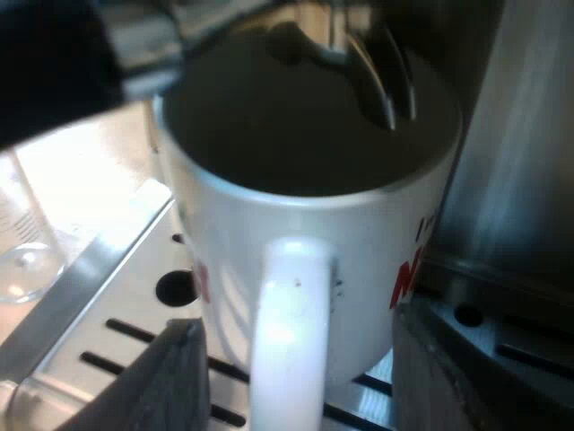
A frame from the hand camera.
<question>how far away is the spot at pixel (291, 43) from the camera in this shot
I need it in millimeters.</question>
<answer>135</answer>
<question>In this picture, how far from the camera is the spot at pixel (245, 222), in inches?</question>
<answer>5.1</answer>
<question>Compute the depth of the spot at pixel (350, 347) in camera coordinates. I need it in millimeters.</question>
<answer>176</answer>
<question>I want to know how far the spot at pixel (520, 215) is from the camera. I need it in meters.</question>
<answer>0.199</answer>
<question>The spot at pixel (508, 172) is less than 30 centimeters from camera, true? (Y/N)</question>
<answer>Y.</answer>
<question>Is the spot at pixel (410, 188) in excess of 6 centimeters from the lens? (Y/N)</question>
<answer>Y.</answer>
